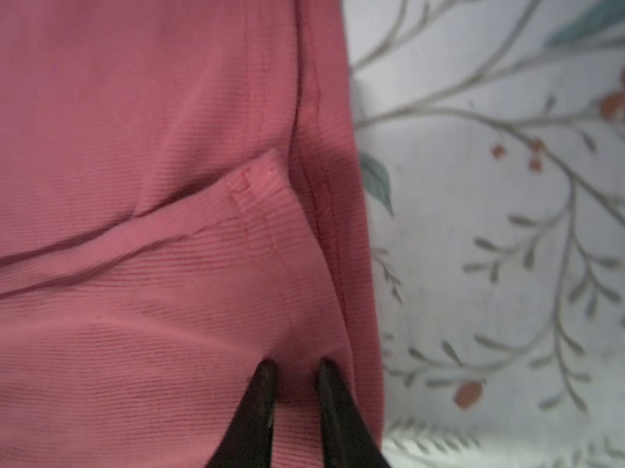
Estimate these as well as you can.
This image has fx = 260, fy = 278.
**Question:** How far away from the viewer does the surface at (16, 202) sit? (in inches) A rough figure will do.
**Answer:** Around 4 inches.

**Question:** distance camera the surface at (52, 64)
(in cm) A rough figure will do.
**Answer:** Around 9 centimeters.

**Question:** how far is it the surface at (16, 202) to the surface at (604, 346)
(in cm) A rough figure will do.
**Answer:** Around 22 centimeters.

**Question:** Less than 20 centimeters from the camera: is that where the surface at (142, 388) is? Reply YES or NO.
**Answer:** YES.

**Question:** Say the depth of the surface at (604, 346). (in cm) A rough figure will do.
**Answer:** Around 8 centimeters.

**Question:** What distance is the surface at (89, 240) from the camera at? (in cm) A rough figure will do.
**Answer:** Around 10 centimeters.

